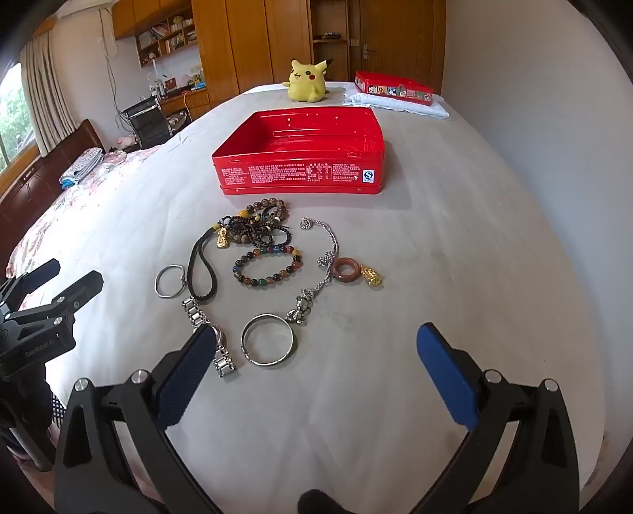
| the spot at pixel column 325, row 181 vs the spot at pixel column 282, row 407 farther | The spot at pixel column 325, row 181 |
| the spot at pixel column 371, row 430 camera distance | 14.9 cm |
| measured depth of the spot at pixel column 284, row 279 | 24.7 cm |
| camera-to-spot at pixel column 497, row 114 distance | 102.7 cm |
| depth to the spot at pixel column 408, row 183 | 34.9 cm |
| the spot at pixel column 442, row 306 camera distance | 21.5 cm |
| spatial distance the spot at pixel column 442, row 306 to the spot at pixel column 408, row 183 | 21.3 cm |
